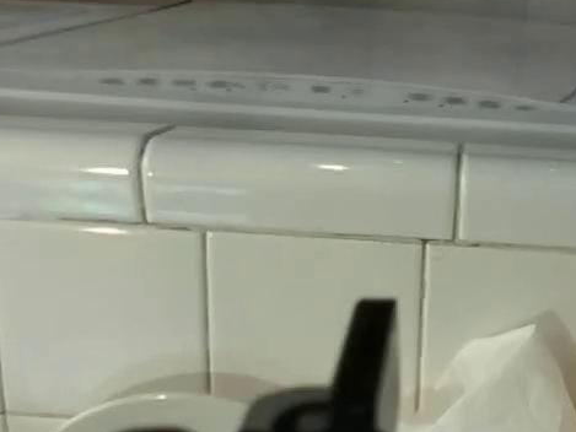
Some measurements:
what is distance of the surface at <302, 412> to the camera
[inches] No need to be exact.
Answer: Roughly 5 inches.
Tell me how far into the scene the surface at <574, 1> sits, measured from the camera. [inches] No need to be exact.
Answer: Roughly 51 inches.
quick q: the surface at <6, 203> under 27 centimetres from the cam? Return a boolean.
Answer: False
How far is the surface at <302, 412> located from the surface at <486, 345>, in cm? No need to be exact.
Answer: Roughly 35 centimetres.
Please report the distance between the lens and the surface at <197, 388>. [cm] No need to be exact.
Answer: Roughly 50 centimetres.
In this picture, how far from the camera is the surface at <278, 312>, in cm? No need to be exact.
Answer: Roughly 48 centimetres.
